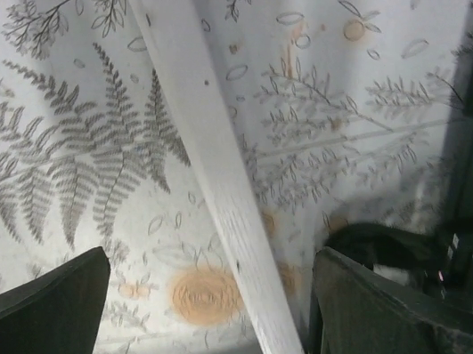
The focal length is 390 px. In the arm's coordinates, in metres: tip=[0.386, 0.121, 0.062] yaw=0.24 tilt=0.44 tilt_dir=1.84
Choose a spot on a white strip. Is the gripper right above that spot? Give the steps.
White strip: at (165, 11)
Going straight down, the gripper lands at: (212, 204)
Offset right in the image ≈ -0.019 m
Offset up in the image ≈ 0.087 m
Image right, in the arm's axes = (cos(yaw), sin(yaw)) = (cos(0.24), sin(0.24)) = (0.971, 0.238)
Image up, in the arm's axes = (-sin(yaw), cos(yaw)) = (-0.238, 0.971)
Move = offset right × image right + offset up × image up = -0.019 × (0.971, 0.238) + 0.087 × (-0.238, 0.971) = (-0.039, 0.080) m
New position = tip + move = (0.386, 0.121) + (-0.039, 0.080) = (0.347, 0.201) m
Length of the move = √((-0.039)² + 0.080²) = 0.089 m
Lined up (within 0.02 m)? 0.089 ≥ 0.02, so no
